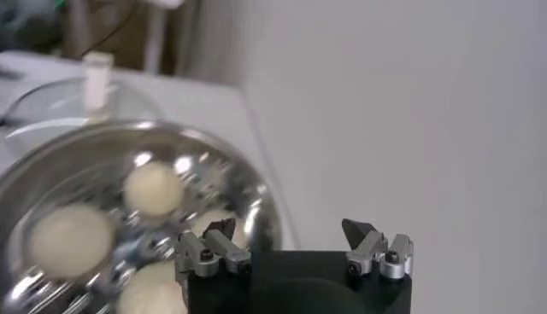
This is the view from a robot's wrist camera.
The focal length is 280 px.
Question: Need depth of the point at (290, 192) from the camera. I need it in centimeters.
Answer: 65.5 centimeters.

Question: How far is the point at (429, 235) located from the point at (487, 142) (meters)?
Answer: 0.134 meters.

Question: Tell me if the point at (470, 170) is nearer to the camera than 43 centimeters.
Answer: Yes.

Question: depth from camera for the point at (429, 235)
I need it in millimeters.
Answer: 360 millimeters.

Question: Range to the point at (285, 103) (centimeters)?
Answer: 73.0 centimeters.

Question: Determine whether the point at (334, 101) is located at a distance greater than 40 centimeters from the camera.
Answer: Yes.

